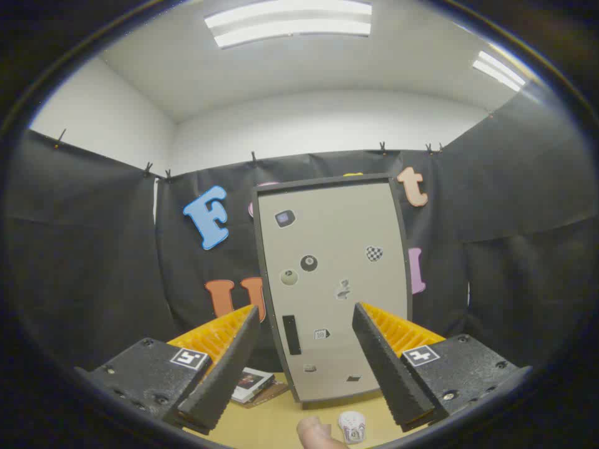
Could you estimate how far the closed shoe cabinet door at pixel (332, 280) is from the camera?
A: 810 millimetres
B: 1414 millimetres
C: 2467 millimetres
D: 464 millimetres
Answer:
D
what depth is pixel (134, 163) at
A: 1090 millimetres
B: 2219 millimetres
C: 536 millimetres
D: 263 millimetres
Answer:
A
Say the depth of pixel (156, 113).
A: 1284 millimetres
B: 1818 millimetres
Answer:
A
